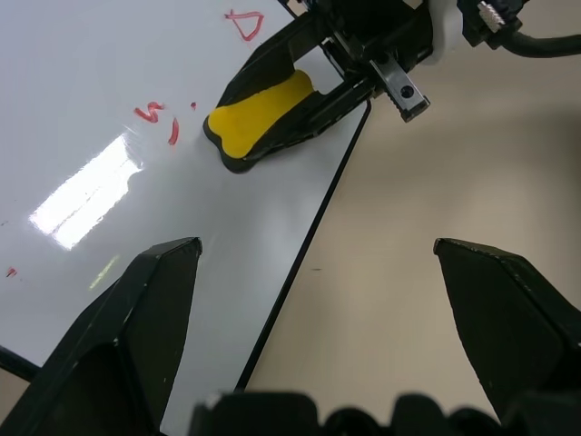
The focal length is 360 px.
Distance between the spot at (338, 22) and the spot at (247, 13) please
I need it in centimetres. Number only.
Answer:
10.6
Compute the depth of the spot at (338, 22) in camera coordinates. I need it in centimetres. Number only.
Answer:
16.4
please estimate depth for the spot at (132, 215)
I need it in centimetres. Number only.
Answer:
15.8
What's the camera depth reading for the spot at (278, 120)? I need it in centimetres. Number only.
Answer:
17.4
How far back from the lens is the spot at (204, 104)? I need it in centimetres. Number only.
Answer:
20.0
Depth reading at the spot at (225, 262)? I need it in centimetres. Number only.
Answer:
17.7
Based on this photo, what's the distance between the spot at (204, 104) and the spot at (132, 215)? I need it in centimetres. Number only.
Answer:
7.9
